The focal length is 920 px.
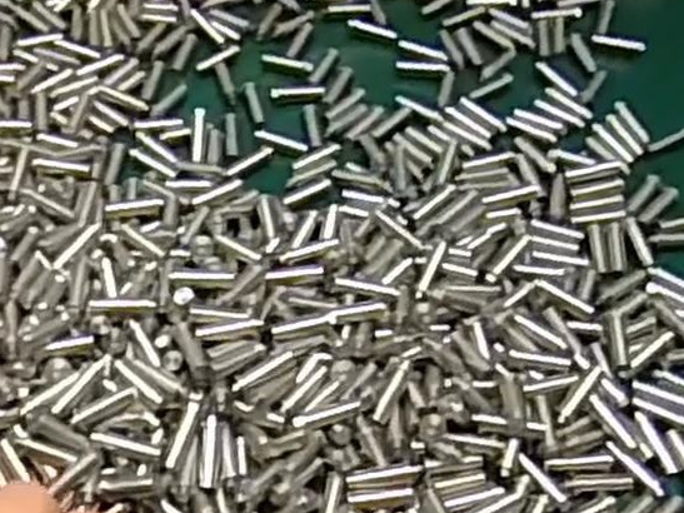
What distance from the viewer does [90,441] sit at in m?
0.256

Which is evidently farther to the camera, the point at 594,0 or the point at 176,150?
the point at 594,0

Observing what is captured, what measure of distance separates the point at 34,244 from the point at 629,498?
0.206 m

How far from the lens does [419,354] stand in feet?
0.977

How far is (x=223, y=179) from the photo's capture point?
343mm

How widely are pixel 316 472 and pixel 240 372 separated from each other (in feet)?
0.123

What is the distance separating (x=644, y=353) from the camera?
315mm

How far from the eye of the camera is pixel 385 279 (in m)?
0.316

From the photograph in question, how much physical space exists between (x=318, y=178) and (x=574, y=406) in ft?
0.400

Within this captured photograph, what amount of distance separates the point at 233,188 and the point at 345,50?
0.092 metres

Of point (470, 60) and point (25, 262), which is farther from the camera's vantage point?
point (470, 60)

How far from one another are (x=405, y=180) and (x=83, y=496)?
0.549 feet

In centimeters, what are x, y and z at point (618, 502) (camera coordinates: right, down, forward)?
(8.2, 7.5, 29.1)

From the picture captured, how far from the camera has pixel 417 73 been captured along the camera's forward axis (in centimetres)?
39.2

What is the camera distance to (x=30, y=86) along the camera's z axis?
35.9cm

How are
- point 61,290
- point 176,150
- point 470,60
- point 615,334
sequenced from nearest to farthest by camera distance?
point 61,290 → point 615,334 → point 176,150 → point 470,60

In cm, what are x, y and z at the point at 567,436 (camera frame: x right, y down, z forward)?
(6.8, 5.5, 29.5)

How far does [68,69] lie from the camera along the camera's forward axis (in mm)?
368

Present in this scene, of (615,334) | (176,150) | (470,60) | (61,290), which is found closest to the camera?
(61,290)

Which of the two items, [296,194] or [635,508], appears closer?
[635,508]

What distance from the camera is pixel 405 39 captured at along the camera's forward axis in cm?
40.2

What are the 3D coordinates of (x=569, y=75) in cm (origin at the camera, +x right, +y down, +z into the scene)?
(8.9, -7.2, 39.7)

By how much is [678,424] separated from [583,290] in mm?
54
